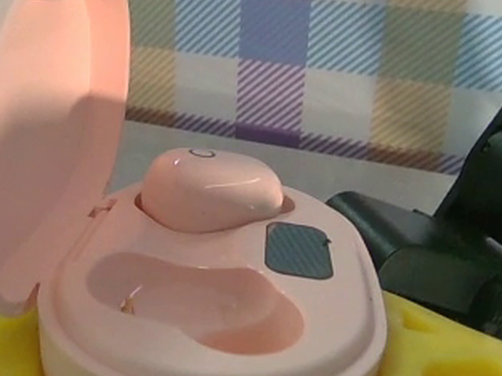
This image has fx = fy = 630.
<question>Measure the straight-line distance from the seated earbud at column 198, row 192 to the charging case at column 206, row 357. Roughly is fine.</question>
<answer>Best guess: 3 cm.</answer>
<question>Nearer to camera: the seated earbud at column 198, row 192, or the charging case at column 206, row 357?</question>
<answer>Going with the charging case.</answer>
